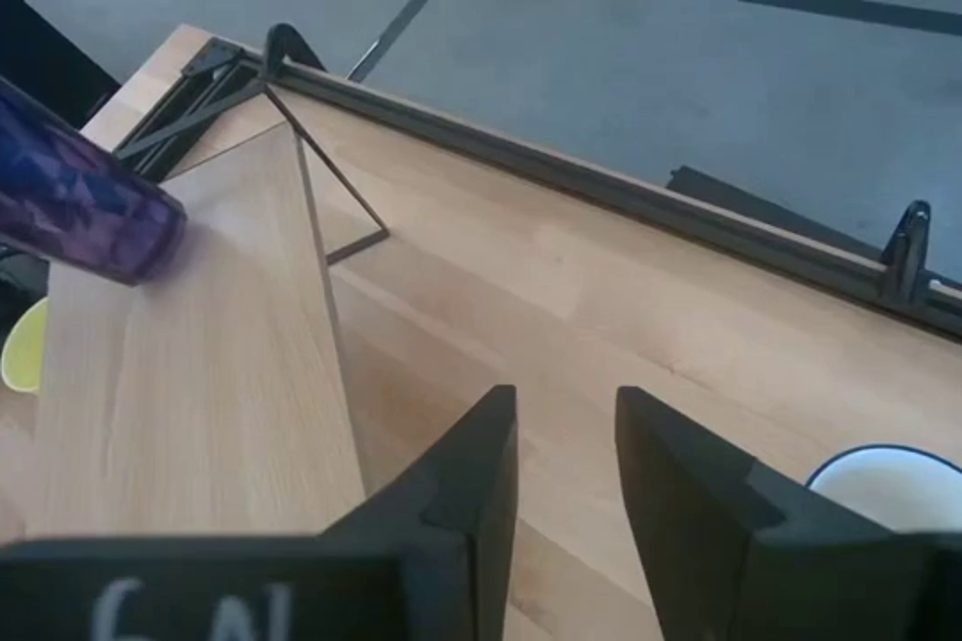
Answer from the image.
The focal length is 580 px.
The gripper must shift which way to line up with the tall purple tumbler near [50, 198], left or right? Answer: left
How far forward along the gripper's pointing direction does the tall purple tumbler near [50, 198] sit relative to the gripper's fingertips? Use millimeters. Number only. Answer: 207
